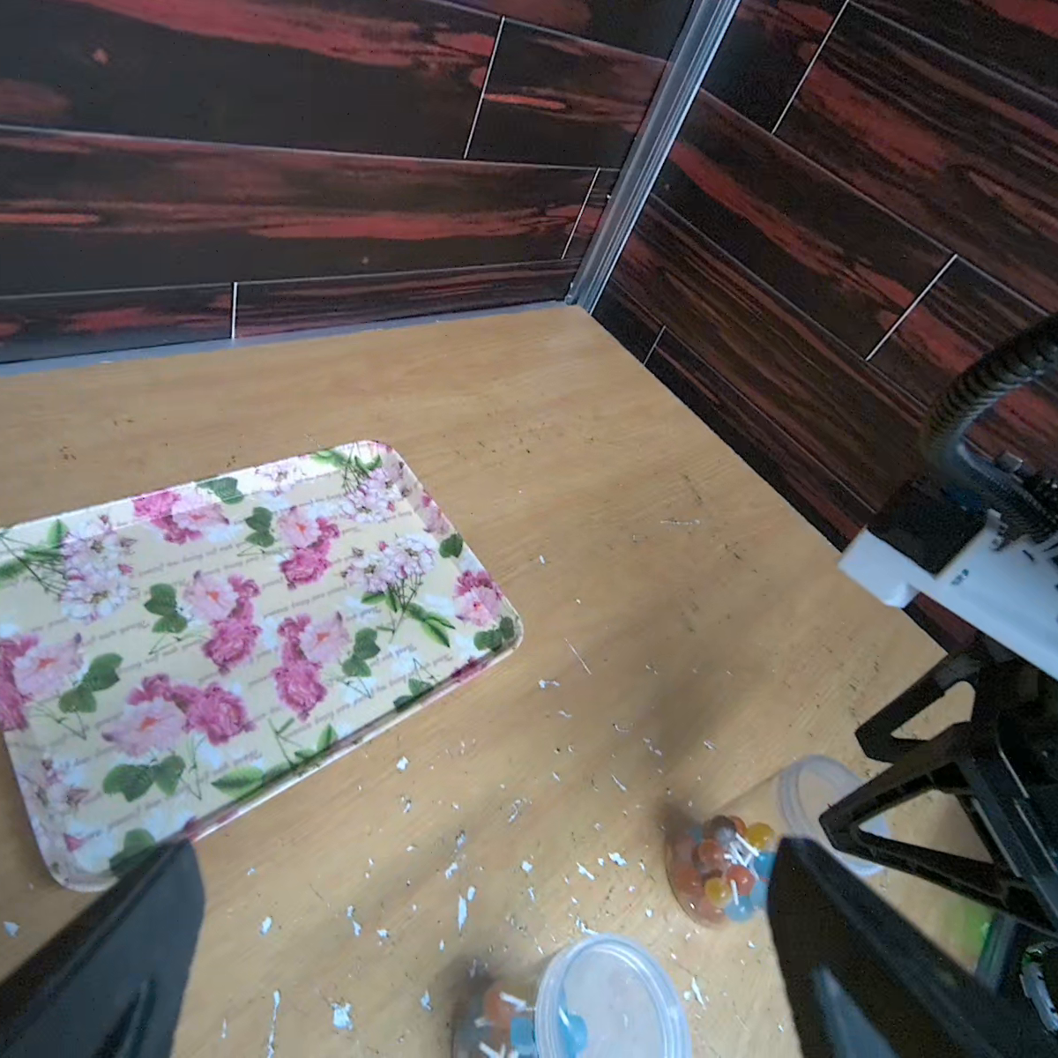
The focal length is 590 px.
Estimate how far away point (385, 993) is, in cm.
28.6
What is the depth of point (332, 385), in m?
0.544
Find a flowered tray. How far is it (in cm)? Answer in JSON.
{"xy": [214, 629], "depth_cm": 36.3}
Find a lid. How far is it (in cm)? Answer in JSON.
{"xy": [607, 1008], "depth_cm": 21.6}
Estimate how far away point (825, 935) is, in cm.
6.8
